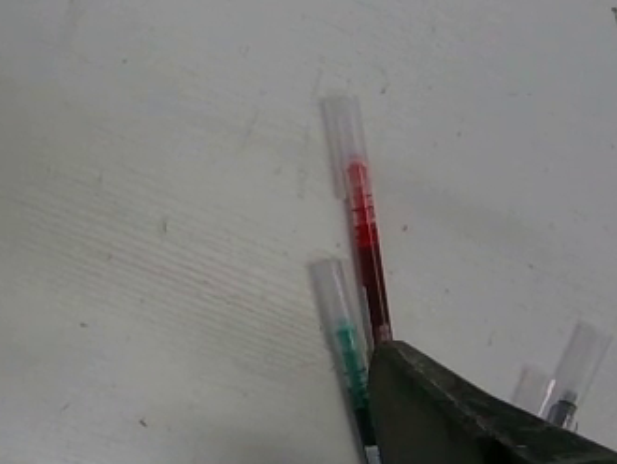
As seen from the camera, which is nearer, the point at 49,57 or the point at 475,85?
the point at 49,57

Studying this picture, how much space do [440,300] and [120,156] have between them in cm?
16.1

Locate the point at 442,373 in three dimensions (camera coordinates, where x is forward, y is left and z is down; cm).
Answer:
(12.5, -2.2, 2.4)

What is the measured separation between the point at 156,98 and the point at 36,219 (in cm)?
7.1

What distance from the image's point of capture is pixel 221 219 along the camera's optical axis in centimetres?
31.0

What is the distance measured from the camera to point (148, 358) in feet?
0.963

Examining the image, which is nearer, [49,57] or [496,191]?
[49,57]

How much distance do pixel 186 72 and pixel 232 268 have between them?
85 mm

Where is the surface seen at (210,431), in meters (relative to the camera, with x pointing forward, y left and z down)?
(0.303, 0.041, 0.084)

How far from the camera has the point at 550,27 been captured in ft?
1.270

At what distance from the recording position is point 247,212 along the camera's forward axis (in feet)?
1.035

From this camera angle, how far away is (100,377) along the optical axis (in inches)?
11.21

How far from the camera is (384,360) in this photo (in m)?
0.143

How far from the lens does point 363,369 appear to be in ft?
1.089

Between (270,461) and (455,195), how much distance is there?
0.150m

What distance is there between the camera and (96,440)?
28.3 cm

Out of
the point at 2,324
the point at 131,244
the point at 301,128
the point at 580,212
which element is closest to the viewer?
the point at 2,324

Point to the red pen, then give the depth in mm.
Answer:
(363,219), 332 mm
